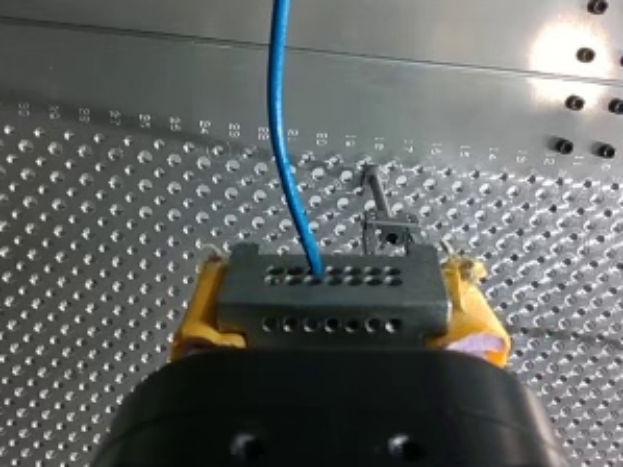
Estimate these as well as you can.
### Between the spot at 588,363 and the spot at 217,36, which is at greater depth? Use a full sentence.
Out of the spot at 588,363 and the spot at 217,36, the one further from the camera is the spot at 588,363.

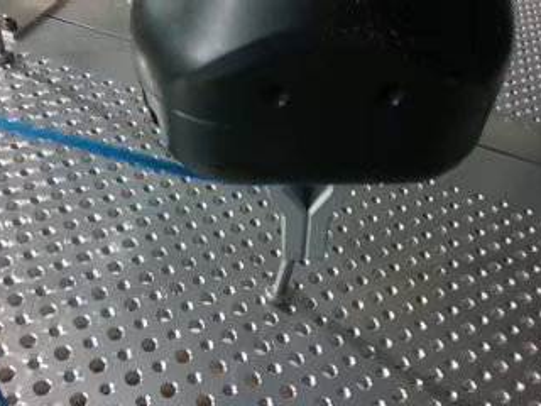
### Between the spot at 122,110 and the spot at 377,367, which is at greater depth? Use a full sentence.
Out of the spot at 122,110 and the spot at 377,367, the one further from the camera is the spot at 122,110.

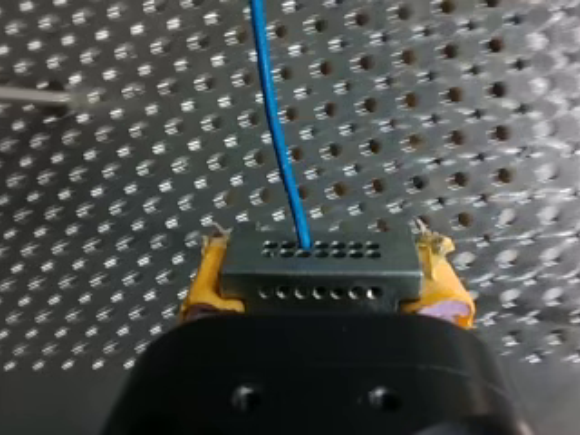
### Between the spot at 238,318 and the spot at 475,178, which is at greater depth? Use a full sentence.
Out of the spot at 238,318 and the spot at 475,178, the one further from the camera is the spot at 475,178.

